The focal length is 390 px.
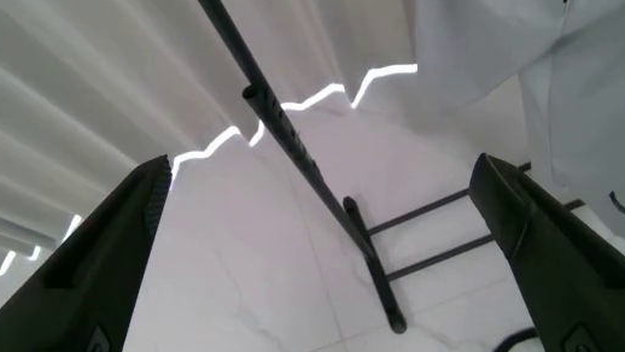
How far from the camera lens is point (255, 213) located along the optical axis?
4.345 ft

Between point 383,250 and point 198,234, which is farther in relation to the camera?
point 198,234

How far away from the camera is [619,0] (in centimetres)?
45.8

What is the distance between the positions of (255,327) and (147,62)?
0.834 m

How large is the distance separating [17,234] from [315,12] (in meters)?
1.350

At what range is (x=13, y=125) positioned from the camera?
109.8 centimetres

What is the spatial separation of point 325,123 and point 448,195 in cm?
50.9

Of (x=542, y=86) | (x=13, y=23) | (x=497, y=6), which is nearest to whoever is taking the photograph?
(x=497, y=6)

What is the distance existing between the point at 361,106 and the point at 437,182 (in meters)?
0.404

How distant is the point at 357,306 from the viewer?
1.069 m

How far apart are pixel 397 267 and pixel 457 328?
0.210 m

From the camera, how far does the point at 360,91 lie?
56.66 inches

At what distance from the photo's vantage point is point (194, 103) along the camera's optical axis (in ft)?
4.218

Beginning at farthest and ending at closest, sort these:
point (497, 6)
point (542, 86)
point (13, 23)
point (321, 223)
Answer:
point (321, 223)
point (13, 23)
point (542, 86)
point (497, 6)

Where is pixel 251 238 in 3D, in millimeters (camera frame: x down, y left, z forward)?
(206, 202, 1281)

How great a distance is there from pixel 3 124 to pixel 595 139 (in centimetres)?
145.2

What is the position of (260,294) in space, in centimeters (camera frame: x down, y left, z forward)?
(36.1, 16.0, 117.2)

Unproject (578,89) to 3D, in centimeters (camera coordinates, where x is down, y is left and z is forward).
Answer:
(-13.4, -41.4, 62.7)

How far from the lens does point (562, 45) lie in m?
0.581

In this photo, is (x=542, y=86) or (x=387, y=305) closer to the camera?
(x=542, y=86)

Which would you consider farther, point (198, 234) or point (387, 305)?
point (198, 234)

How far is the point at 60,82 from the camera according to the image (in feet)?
3.468

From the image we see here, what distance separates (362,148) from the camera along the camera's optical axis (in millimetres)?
1320
